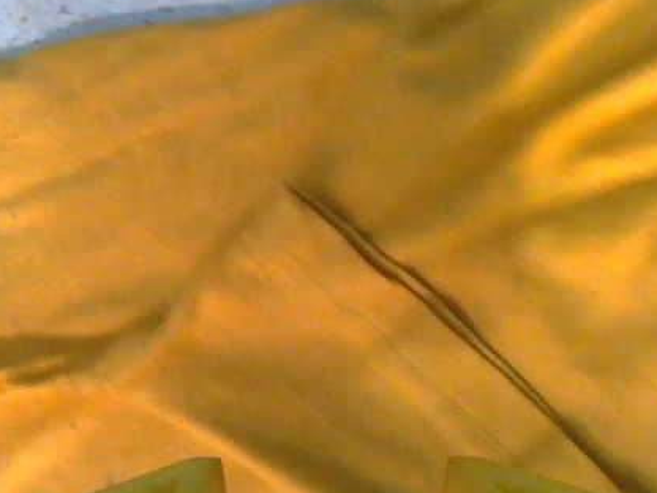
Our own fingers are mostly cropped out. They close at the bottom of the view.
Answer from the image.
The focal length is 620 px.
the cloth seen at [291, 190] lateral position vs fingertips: 1 cm to the left
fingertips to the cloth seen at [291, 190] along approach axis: 9 cm
